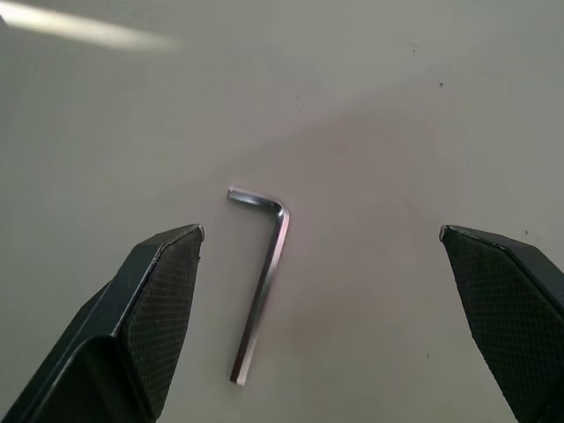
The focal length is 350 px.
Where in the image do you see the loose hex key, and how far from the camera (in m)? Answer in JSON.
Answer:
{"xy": [262, 278], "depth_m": 0.127}

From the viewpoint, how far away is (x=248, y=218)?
136 millimetres

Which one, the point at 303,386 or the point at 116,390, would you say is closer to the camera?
the point at 116,390

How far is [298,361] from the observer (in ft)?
0.37

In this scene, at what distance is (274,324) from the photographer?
0.12m

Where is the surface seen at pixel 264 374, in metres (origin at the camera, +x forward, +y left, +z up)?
(0.113, 0.004, -0.053)

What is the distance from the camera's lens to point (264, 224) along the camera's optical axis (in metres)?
0.14

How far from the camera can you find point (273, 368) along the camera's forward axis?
11.3cm

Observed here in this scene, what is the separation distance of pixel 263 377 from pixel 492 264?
76mm

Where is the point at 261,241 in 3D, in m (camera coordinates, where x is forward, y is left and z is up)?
(0.132, 0.006, -0.012)

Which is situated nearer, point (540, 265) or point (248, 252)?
point (540, 265)

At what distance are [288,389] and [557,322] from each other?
7.6 cm

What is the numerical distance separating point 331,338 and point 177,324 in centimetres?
5.4

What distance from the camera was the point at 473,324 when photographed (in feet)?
0.28

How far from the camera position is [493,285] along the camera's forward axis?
0.08 metres

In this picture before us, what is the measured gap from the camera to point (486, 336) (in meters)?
0.08
